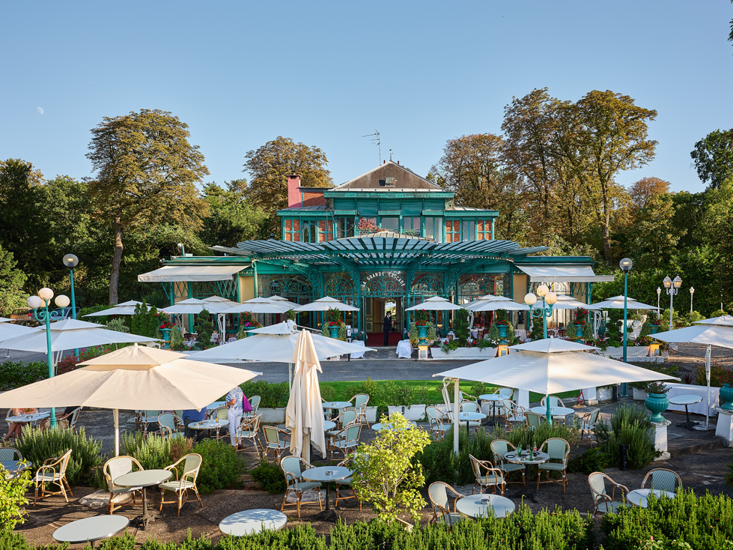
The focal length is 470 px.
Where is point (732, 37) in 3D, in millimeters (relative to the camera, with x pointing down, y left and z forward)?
(-7144, -11026, 14394)

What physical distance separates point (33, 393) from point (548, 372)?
6.93 meters

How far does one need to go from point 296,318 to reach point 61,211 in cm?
2599

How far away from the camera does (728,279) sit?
62.1 ft

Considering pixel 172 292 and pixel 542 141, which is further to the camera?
pixel 542 141

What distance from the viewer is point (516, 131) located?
1351 inches

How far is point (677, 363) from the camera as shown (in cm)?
1661

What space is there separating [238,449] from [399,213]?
20.1 m

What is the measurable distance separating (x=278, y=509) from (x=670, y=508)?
4721 mm

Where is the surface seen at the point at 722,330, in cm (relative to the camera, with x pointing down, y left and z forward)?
(117, -756, 1014)

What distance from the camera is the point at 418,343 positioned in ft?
62.1

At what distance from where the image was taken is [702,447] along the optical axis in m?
9.07

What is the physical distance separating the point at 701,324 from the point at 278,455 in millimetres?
10269

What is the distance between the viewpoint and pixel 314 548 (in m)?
4.49

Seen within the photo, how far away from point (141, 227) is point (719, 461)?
35.4 metres

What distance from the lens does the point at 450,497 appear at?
685cm

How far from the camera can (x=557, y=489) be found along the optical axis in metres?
7.19

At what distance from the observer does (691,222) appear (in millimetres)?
34231

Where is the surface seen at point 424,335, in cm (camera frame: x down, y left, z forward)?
(249, -241, 1961)

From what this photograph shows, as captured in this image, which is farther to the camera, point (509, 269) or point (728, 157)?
point (728, 157)

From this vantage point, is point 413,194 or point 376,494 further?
point 413,194

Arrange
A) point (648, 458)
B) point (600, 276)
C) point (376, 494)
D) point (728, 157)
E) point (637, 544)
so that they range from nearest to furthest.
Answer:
point (637, 544)
point (376, 494)
point (648, 458)
point (600, 276)
point (728, 157)

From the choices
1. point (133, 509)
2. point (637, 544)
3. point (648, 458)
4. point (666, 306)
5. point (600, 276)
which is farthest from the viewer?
point (666, 306)
